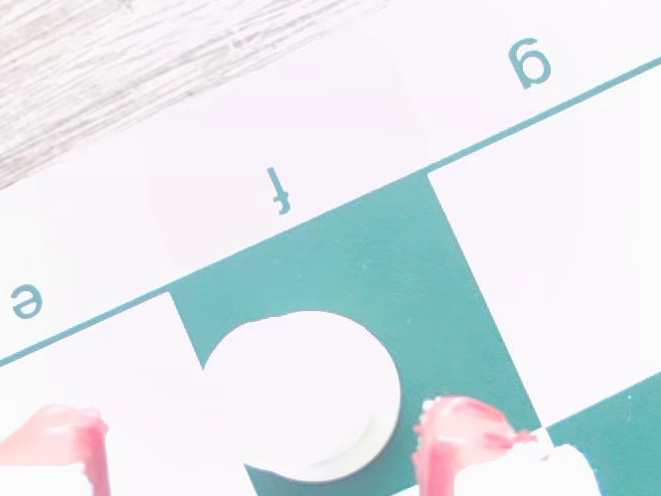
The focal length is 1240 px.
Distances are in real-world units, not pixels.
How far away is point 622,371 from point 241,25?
70 mm

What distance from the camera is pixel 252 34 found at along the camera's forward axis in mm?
167

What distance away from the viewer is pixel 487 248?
0.522 ft

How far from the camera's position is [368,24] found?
0.16 m

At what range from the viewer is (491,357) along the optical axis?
6.18 inches

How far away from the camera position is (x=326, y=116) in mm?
163

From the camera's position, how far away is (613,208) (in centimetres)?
15.8

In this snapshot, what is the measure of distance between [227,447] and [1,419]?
32 millimetres

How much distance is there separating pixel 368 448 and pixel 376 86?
1.88 inches

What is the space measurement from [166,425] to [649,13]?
8.6cm

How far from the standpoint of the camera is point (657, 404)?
154mm

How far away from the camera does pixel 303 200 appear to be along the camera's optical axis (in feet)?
0.53

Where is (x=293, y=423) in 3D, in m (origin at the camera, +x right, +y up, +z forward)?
(-0.005, -0.022, 0.152)

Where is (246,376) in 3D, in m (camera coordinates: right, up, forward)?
(-0.011, -0.016, 0.153)

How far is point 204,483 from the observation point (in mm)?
158

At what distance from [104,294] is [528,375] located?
57 mm

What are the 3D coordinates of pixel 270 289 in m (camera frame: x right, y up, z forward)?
(-0.008, -0.005, 0.161)
